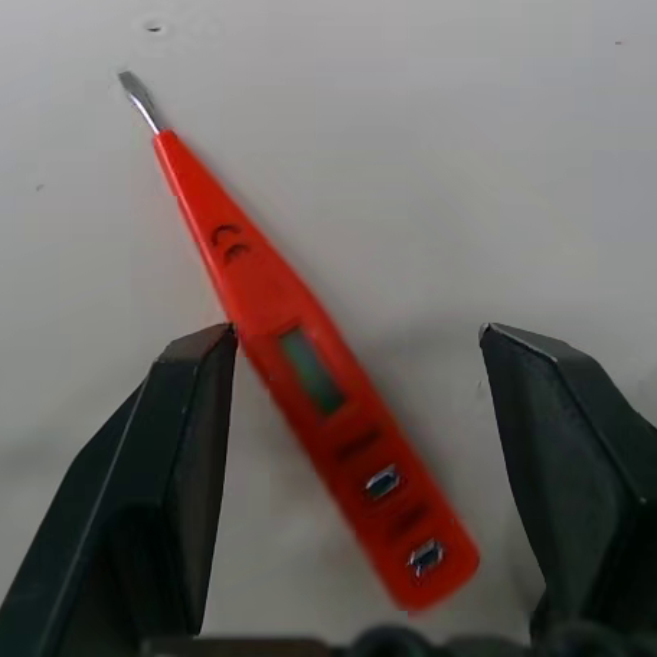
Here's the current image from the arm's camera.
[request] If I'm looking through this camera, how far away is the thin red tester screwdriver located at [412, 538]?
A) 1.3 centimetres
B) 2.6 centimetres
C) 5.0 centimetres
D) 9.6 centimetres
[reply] D
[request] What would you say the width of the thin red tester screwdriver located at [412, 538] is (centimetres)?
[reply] 1.6 centimetres
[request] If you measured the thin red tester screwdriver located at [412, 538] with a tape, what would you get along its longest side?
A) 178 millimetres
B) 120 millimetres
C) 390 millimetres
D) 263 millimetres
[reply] B
